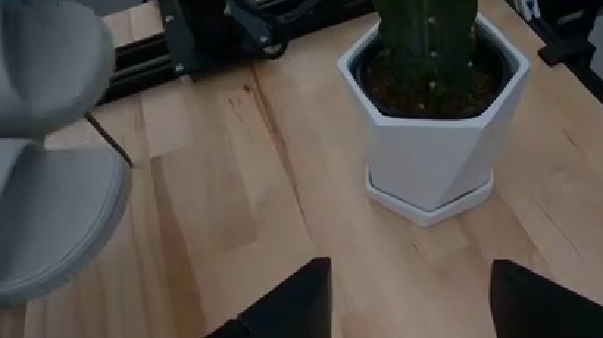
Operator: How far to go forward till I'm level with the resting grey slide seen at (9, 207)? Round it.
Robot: 17 cm
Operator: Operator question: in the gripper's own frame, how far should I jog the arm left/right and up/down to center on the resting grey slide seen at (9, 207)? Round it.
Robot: 22 cm to the left, then 4 cm down
